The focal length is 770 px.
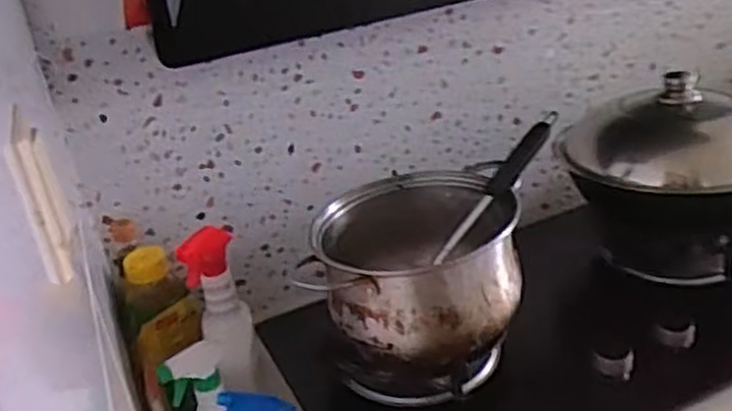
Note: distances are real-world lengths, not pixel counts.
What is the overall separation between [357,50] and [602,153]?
1.271 ft

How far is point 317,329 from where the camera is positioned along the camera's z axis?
0.987m

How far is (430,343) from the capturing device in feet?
2.785

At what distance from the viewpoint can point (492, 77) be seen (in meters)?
1.266

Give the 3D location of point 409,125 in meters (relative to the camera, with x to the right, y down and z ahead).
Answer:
(0.069, -0.128, 1.238)

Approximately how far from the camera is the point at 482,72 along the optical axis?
1254 mm

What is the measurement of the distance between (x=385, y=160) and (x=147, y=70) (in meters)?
0.403

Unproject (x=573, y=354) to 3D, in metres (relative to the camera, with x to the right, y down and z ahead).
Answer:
(0.326, 0.234, 1.209)

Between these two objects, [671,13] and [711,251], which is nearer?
[711,251]

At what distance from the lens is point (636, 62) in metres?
1.368

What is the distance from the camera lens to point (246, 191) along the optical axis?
117.5 centimetres

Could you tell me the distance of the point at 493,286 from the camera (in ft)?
2.805

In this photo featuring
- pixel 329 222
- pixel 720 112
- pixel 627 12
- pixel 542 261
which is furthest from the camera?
pixel 627 12

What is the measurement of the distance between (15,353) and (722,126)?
3.125ft

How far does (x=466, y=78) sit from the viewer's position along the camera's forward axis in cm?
124.5

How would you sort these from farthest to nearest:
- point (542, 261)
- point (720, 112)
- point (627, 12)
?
1. point (627, 12)
2. point (542, 261)
3. point (720, 112)

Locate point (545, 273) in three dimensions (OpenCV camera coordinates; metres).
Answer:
(0.278, 0.105, 1.196)

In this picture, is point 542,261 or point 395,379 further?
point 542,261

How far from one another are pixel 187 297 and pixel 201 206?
156 millimetres

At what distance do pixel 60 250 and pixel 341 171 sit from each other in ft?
2.638

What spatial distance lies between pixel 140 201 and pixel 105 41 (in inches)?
9.12

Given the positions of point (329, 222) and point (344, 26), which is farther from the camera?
point (344, 26)

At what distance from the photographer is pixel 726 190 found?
1004 mm
